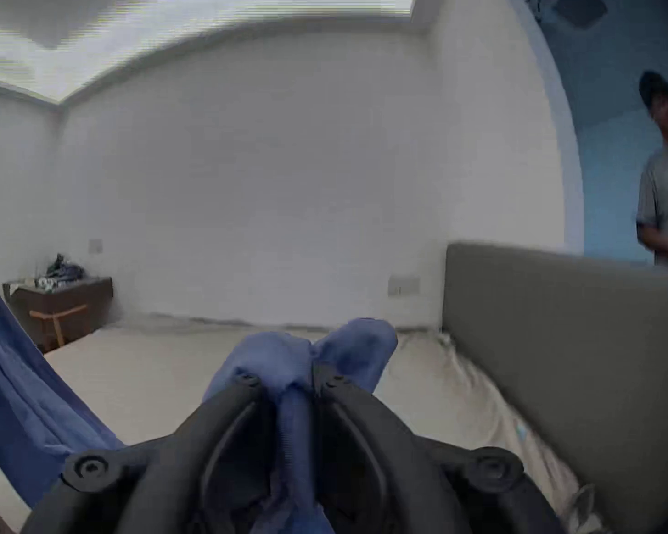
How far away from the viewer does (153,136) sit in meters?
1.337

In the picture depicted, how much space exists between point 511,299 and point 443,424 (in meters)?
0.464

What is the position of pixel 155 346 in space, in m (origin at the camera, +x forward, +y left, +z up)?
(1.055, 0.870, -0.409)

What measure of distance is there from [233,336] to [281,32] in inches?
75.63

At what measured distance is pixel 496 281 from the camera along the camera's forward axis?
88.9cm

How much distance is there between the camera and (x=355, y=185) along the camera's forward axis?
1392 mm

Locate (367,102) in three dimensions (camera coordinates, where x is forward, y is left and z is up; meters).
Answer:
(1.323, -0.224, 0.949)

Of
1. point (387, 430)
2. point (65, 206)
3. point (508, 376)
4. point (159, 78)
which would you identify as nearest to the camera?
point (387, 430)

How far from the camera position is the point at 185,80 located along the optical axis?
1.283 metres

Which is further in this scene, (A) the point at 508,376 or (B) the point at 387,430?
(A) the point at 508,376

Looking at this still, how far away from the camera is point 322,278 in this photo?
1461mm

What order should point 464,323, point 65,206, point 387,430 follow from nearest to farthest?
point 387,430 < point 464,323 < point 65,206

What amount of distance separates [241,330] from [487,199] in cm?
142.7

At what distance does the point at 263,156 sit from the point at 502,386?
158.6cm

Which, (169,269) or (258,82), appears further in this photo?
(169,269)

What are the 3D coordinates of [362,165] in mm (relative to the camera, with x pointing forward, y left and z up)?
(1378, -167, 556)

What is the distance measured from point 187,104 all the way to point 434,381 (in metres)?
2.061

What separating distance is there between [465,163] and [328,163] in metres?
0.747

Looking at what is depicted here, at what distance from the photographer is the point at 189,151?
1358 millimetres

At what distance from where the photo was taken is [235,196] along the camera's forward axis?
1.400m

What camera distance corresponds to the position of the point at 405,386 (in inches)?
35.47

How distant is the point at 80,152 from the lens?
4.373 ft
